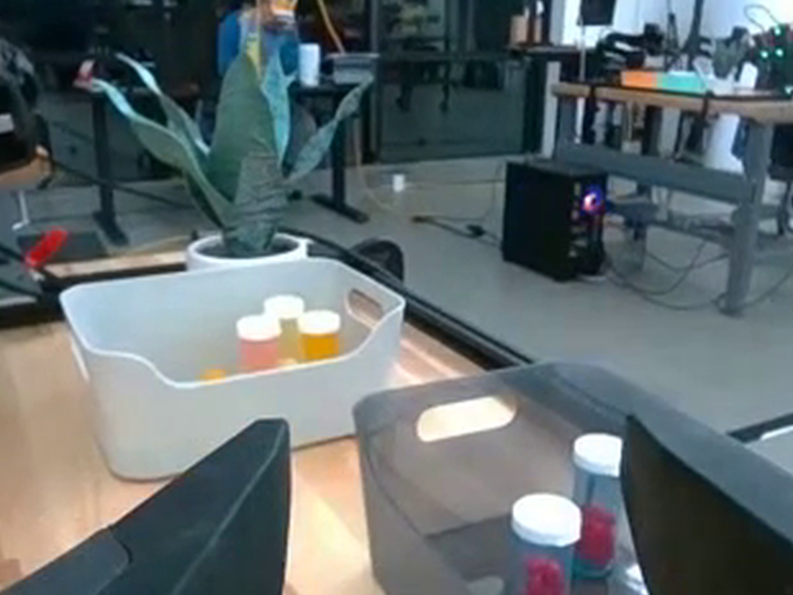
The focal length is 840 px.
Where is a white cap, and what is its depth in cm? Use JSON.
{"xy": [545, 514], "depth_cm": 31.8}
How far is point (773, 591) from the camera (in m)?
0.073
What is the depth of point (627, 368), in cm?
274.0
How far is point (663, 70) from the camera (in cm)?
368.3
